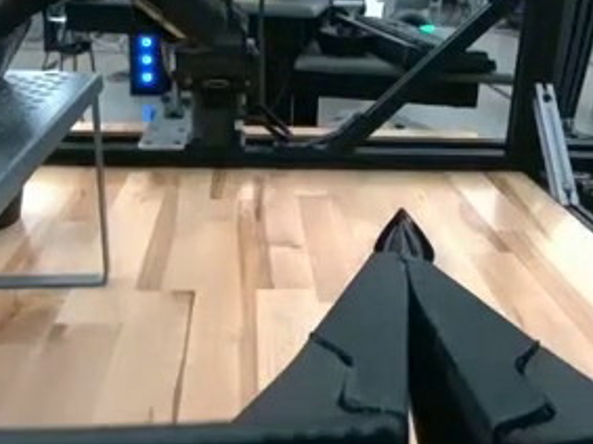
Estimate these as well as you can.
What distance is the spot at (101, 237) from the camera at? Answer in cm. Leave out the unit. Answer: 61.5
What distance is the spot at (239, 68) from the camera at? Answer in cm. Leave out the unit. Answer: 75.0
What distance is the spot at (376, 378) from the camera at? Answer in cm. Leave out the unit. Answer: 6.8
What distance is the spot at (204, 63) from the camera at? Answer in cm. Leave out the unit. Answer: 74.9
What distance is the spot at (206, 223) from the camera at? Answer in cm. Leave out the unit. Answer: 64.4
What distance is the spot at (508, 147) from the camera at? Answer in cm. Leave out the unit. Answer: 80.2
